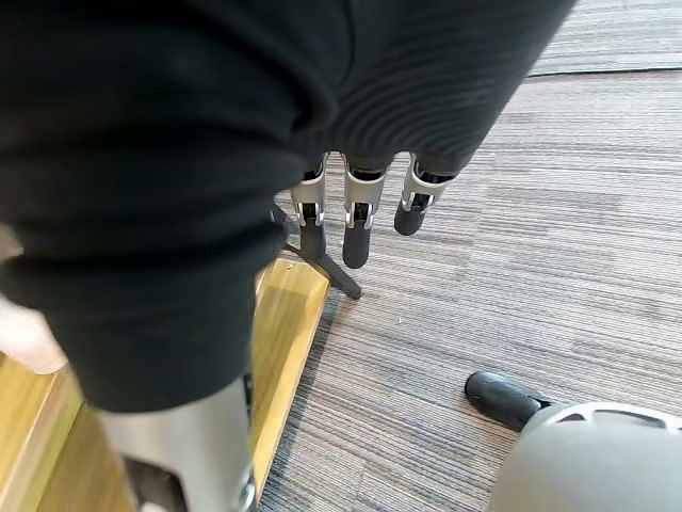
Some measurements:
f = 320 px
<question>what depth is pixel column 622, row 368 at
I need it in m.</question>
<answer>0.453 m</answer>
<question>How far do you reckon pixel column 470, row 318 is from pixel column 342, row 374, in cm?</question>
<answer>25.3 cm</answer>
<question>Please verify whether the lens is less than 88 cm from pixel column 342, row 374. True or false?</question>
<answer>true</answer>
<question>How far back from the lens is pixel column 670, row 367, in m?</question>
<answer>0.431 m</answer>
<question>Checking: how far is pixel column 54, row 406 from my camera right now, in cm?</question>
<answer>23.6 cm</answer>
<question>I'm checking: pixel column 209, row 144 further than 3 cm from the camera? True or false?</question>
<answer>true</answer>
